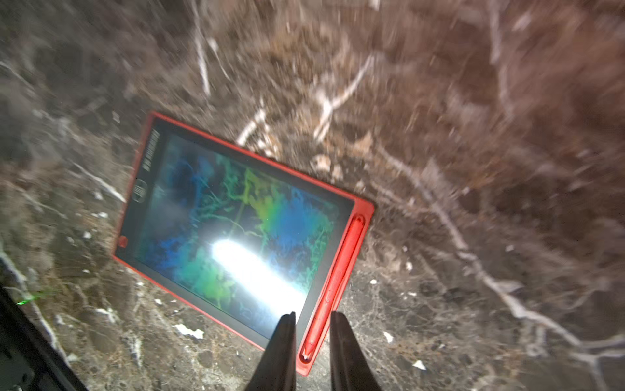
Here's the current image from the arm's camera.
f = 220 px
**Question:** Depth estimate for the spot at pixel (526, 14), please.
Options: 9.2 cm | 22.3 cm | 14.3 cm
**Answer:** 14.3 cm

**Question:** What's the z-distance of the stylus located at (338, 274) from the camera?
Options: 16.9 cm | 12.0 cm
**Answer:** 16.9 cm

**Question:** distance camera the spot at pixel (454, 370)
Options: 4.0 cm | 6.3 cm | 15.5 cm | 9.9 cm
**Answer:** 15.5 cm

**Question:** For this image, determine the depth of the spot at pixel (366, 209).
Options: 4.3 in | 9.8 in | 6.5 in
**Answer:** 6.5 in

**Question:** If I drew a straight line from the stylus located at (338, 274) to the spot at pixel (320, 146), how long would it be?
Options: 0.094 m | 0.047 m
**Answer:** 0.094 m

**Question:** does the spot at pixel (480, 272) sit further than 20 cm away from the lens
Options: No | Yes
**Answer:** No

